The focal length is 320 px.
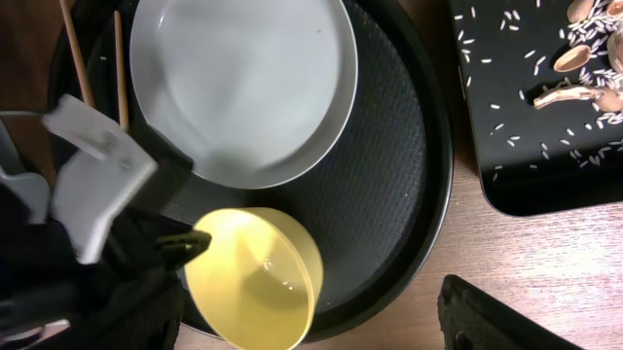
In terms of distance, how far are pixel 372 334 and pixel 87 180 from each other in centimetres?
27.5

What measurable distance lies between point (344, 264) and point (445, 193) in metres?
0.111

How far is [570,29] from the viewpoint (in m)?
0.205

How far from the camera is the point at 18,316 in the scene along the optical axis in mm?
145

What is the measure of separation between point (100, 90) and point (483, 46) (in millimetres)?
326

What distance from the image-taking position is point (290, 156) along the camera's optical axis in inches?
10.65

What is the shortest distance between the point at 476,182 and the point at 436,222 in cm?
4.6

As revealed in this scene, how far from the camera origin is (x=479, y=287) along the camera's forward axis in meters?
0.271

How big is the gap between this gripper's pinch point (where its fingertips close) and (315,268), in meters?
0.175

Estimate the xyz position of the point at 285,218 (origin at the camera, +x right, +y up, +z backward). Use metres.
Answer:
(-0.020, -0.038, -0.276)

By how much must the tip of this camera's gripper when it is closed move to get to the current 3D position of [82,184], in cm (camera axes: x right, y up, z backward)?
(-12.2, 2.9, -7.4)

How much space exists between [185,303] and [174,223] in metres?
0.147

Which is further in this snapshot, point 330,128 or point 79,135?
point 330,128

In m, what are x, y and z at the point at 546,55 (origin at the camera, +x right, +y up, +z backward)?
(0.161, 0.080, -0.212)

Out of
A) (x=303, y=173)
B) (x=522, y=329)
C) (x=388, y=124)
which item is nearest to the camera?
(x=522, y=329)

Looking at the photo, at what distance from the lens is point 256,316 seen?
285 millimetres

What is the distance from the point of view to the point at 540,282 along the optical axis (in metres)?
0.259

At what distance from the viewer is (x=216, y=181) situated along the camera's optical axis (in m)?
0.275

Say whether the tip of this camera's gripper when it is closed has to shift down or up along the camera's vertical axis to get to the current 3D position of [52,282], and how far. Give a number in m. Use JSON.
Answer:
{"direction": "down", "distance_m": 0.019}

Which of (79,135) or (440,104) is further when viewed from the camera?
(440,104)

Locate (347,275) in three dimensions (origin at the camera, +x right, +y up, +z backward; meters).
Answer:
(0.035, -0.093, -0.291)

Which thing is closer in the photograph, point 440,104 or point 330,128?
point 440,104

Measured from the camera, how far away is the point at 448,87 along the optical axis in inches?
9.21

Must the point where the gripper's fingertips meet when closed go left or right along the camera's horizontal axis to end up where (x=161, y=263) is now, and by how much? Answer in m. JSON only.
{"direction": "left", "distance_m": 0.085}

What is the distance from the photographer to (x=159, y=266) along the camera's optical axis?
0.178 m

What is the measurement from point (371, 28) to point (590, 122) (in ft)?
0.545

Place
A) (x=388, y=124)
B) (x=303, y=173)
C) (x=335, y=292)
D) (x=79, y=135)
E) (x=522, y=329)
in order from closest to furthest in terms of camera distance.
1. (x=522, y=329)
2. (x=79, y=135)
3. (x=388, y=124)
4. (x=303, y=173)
5. (x=335, y=292)
